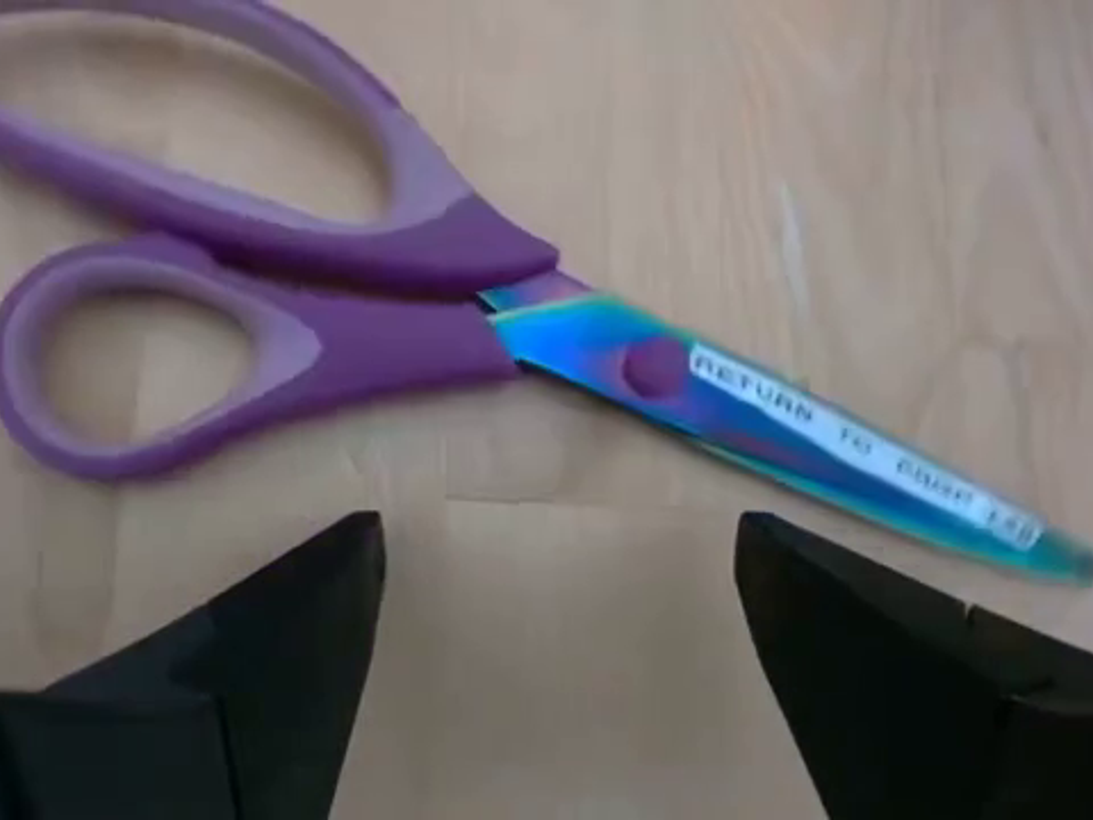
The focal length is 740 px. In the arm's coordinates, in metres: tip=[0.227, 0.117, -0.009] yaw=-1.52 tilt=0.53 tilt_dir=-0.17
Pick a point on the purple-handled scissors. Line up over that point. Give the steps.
Purple-handled scissors: pixel (349, 349)
Spot straight below the gripper: (547, 537)
Gap right in the picture ~ -0.031 m
Gap up in the picture ~ 0.027 m
Picture right, in the arm's axes = (cos(yaw), sin(yaw)) = (cos(-1.52), sin(-1.52)) = (0.051, -0.999)
Picture up, in the arm's axes = (-sin(yaw), cos(yaw)) = (0.999, 0.051)
Move = gap right * picture right + gap up * picture up = -0.031 * (0.051, -0.999) + 0.027 * (0.999, 0.051) = (0.025, 0.032) m
New position = tip + move = (0.227, 0.117) + (0.025, 0.032) = (0.252, 0.149) m
Distance to move = sqrt(0.025**2 + 0.032**2) = 0.041 m
Already lined up (within 0.02 m)? 0.041 >= 0.02, so no
